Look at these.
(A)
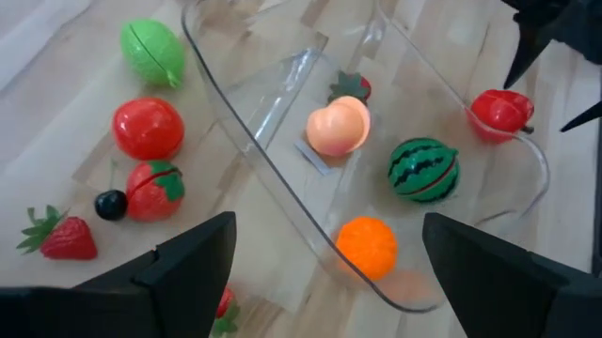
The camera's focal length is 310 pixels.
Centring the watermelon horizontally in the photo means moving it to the left.
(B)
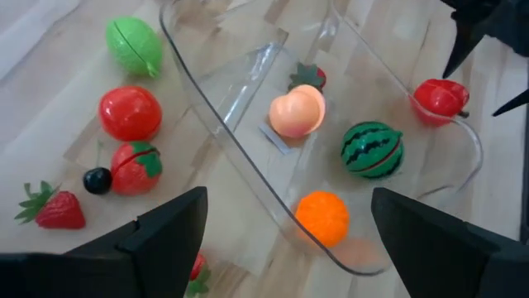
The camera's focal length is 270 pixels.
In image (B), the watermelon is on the right.
